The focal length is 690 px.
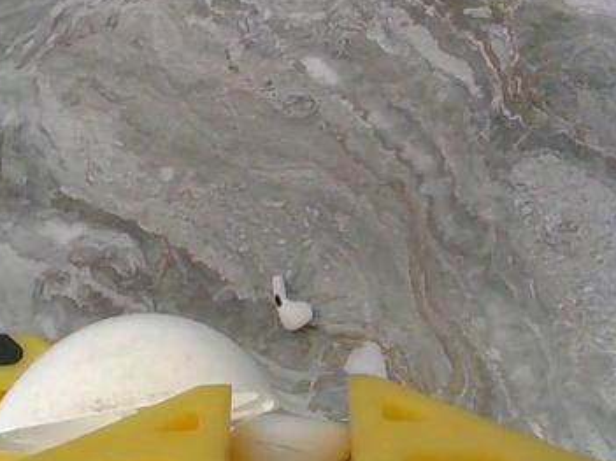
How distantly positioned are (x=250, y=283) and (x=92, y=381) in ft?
0.92

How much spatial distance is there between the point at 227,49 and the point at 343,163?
133 millimetres

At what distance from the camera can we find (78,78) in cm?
50.1

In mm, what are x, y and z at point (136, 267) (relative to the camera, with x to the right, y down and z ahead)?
(-101, 21, 404)

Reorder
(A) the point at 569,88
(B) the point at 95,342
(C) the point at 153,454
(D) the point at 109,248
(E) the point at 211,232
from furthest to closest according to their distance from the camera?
(D) the point at 109,248, (E) the point at 211,232, (A) the point at 569,88, (B) the point at 95,342, (C) the point at 153,454

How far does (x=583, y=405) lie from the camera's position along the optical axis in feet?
0.93

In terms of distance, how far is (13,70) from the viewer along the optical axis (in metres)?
0.54

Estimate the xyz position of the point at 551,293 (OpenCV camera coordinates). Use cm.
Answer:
(10.6, 2.7, 30.5)

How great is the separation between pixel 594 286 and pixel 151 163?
0.27m

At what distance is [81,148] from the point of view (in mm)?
467

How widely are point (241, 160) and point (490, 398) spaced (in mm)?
193

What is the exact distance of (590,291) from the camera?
0.30 metres

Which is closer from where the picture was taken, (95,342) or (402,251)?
(95,342)

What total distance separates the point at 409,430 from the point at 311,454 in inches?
0.78

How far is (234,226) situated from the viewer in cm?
38.8

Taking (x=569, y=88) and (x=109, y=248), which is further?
(x=109, y=248)

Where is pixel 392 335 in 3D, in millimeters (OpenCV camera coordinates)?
(39, 48, 327)

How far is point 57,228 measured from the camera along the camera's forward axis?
0.44 meters

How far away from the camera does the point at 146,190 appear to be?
16.77 inches

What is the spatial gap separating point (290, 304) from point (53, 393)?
25.1 centimetres

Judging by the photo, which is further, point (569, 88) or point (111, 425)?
point (569, 88)

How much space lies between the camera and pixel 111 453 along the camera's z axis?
0.07 m

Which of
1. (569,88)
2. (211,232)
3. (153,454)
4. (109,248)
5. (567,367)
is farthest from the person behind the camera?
(109,248)
